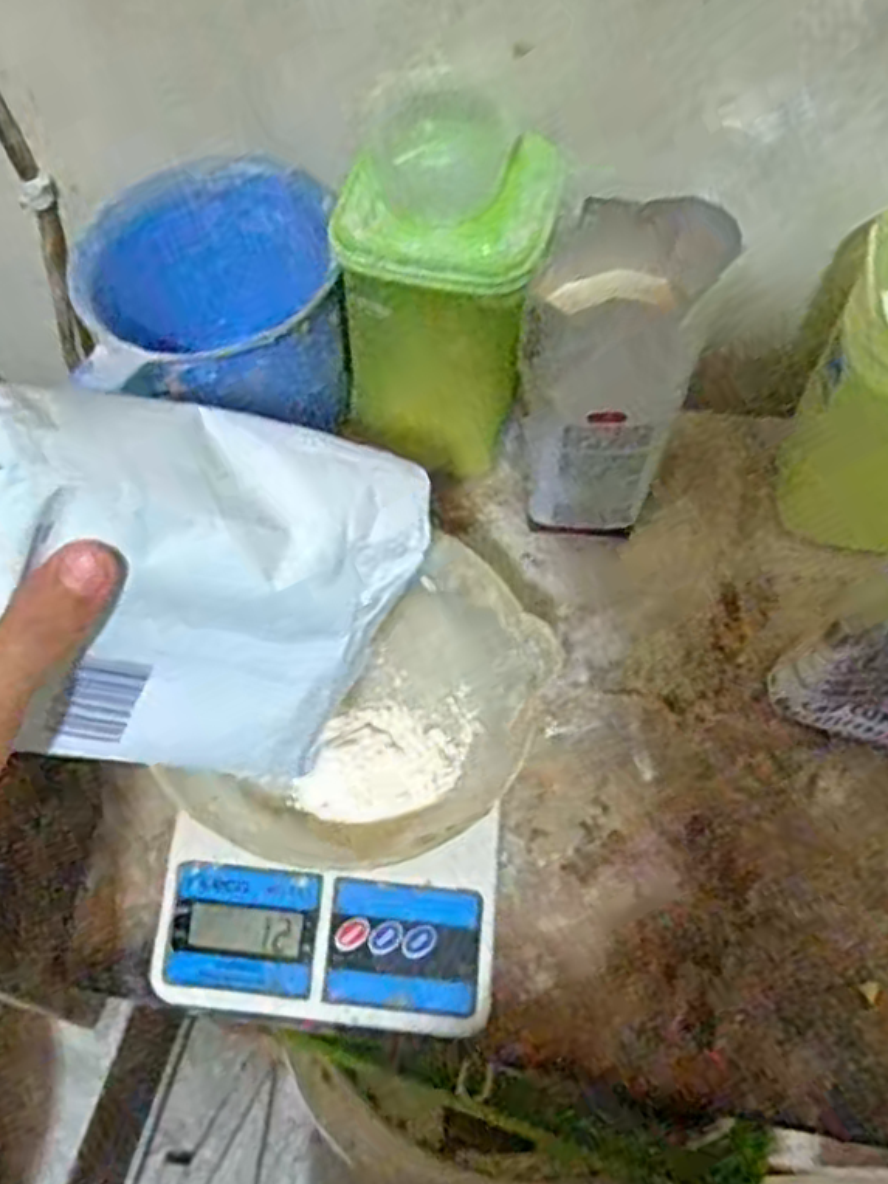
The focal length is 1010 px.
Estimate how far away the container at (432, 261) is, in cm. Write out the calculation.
Endpoints: (477, 92), (388, 450)
True span ≈ 19.2 cm
Apparent span = √((477 - 388)² + (450 - 92)²) = 369 px
Depth = focal length × true span / apparent span = 1010 × 19.2 / 369 = 52.6 cm
